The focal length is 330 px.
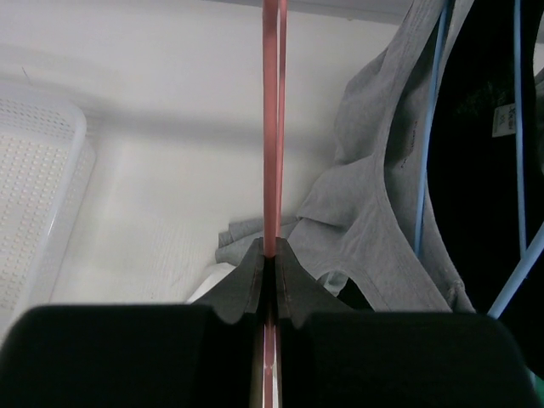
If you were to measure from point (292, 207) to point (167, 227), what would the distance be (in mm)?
194

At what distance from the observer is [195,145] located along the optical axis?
0.530 m

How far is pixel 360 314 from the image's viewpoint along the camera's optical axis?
0.033 metres

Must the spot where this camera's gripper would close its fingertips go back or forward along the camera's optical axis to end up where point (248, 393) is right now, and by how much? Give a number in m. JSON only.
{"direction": "back", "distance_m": 0.082}

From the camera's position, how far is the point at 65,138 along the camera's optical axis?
51.1 cm

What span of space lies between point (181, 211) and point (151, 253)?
0.257 feet

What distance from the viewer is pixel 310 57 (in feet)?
1.810

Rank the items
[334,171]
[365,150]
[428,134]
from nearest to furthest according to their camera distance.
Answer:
[428,134] → [365,150] → [334,171]

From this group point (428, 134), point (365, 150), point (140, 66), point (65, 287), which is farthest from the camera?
point (140, 66)

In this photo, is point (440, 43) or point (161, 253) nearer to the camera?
point (440, 43)

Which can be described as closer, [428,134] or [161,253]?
[428,134]

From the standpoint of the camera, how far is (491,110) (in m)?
0.236

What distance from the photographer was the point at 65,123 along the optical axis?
46.6 centimetres

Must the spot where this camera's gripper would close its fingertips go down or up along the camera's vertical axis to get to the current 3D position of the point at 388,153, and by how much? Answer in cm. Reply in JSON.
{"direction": "up", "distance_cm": 6.2}

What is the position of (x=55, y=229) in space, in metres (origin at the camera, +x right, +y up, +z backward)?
(-0.283, -0.028, -0.428)

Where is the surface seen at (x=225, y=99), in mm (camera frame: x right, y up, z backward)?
(-77, 177, -541)

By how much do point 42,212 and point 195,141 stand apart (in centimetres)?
26.1

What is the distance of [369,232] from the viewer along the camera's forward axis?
0.851ft

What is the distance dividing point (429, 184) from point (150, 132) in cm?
42.6

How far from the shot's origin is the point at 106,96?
1.793 ft

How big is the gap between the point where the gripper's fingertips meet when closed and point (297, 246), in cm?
27.7

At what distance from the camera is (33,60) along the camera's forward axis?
22.03 inches

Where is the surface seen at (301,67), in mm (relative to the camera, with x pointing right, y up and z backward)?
(47, 234, -549)

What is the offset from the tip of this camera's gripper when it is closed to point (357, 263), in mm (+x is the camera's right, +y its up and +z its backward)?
(70, -27, -120)

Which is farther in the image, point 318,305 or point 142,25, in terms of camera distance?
point 142,25

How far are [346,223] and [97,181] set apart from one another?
1.318 ft

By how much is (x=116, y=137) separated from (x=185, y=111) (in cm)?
11.9
